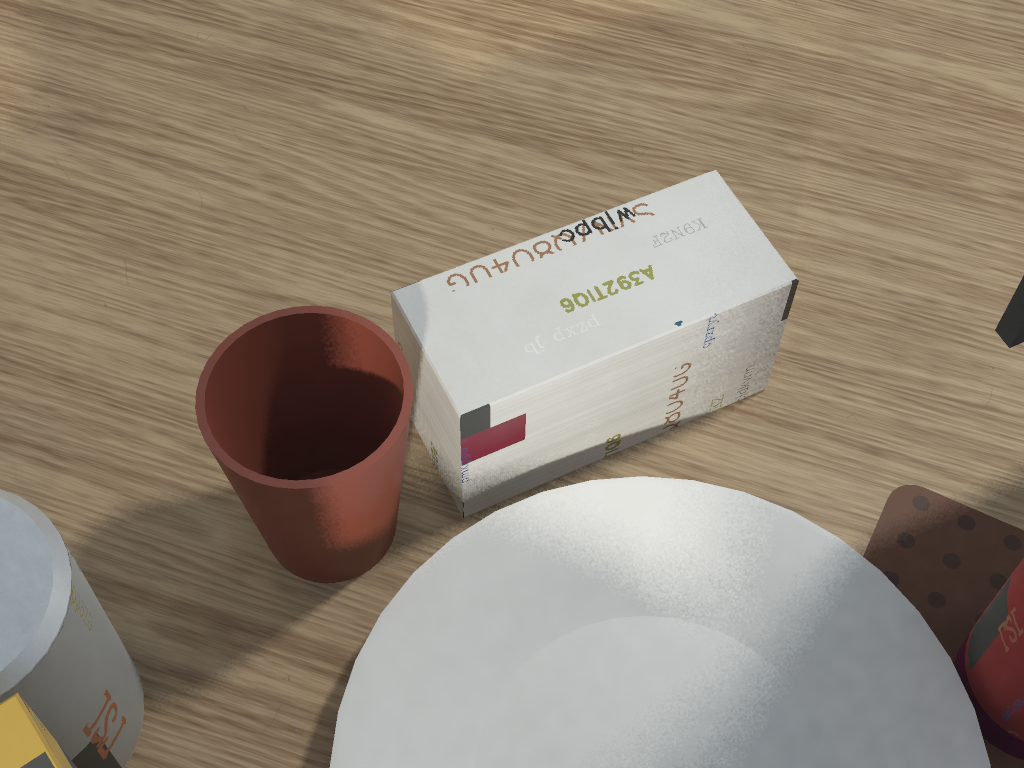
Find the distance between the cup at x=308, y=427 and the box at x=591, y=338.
112 millimeters
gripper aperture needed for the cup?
I'd say 67 millimeters.
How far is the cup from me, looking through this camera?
Roughly 520 millimeters.
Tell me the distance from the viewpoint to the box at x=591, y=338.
I'd estimate 491 millimeters.
